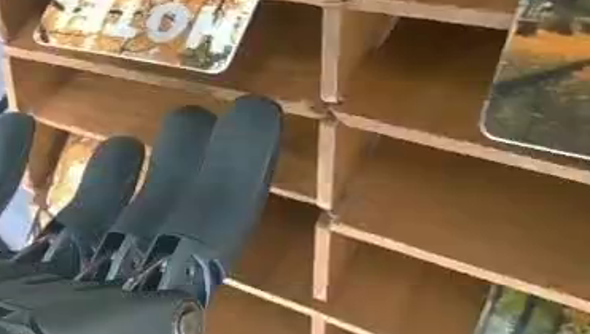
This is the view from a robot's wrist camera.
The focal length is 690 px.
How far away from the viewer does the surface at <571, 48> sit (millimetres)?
approx. 116 mm
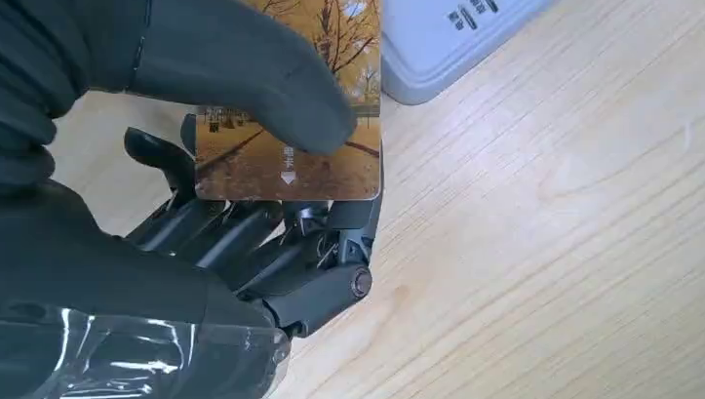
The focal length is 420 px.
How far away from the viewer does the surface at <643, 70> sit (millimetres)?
approx. 156 mm
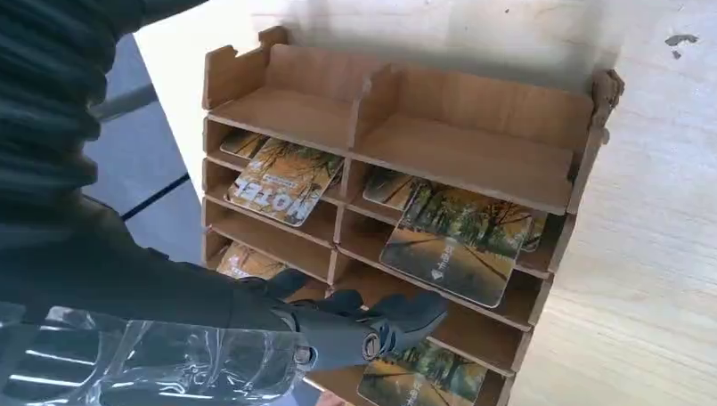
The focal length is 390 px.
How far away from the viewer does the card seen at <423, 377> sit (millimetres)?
approx. 196 mm
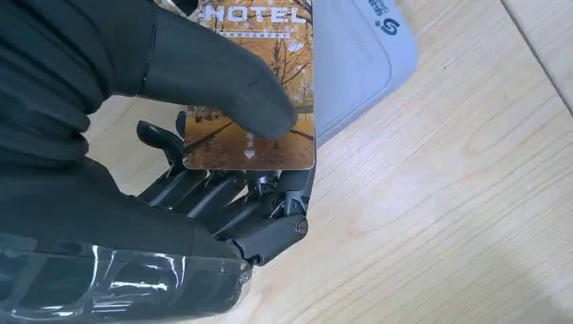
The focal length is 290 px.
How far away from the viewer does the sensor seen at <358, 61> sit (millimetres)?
approx. 149 mm
